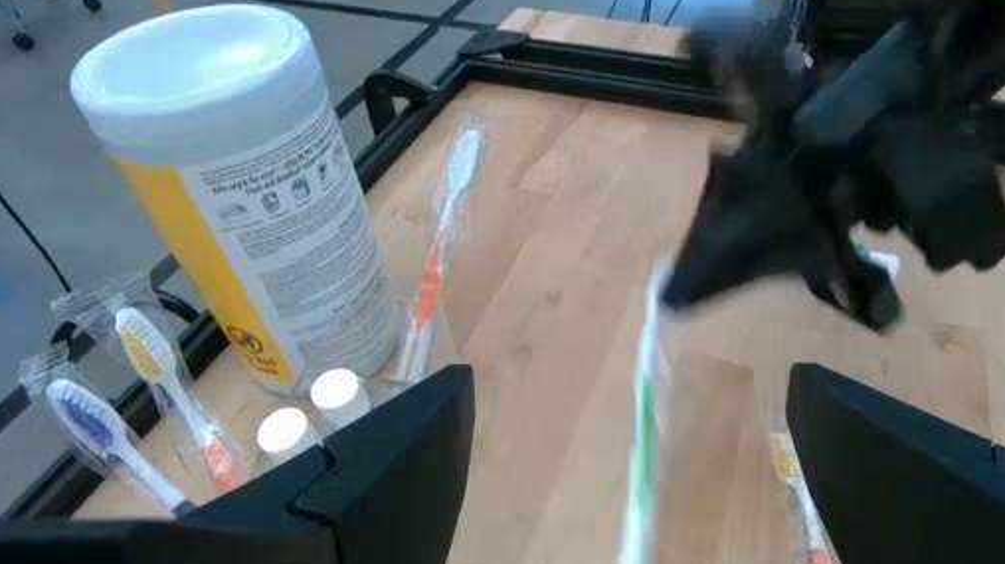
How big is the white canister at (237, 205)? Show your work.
Actual size ≈ 22.1 cm
Endpoints: (175, 13), (297, 391)
Apparent size = √((297 - 175)² + (391 - 13)²) = 397 px
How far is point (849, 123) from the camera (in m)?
0.27
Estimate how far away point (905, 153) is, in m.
0.27
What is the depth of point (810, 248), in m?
0.29
